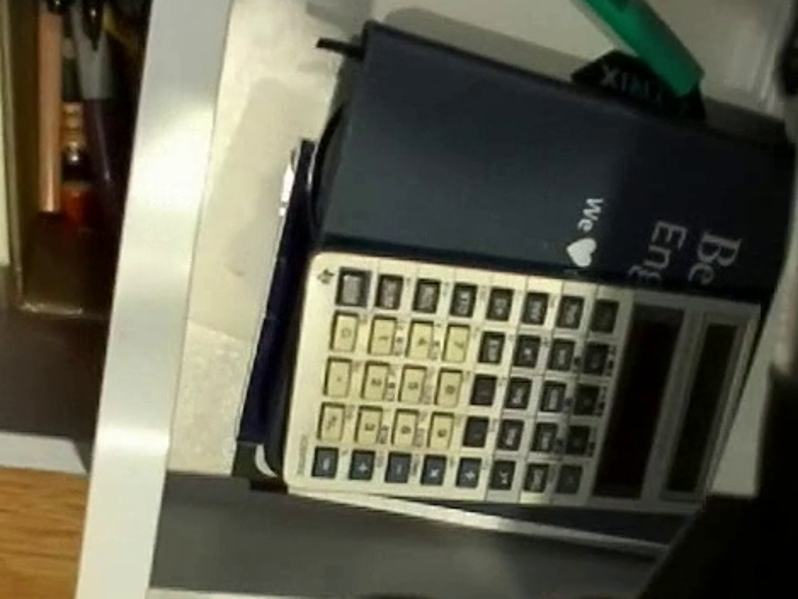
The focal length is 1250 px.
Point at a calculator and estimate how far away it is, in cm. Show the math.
Location: (501, 387)
Opposite edges: (507, 502), (533, 276)
Size in pixels = √((533 - 507)² + (502 - 276)²) = 227 px
True size ≈ 7.0 cm
Depth = focal length × true size / size in pixels = 1250 × 7.0 / 227 = 38.5 cm
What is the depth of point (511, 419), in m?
0.365
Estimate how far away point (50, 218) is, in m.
0.421
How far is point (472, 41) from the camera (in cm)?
35.6
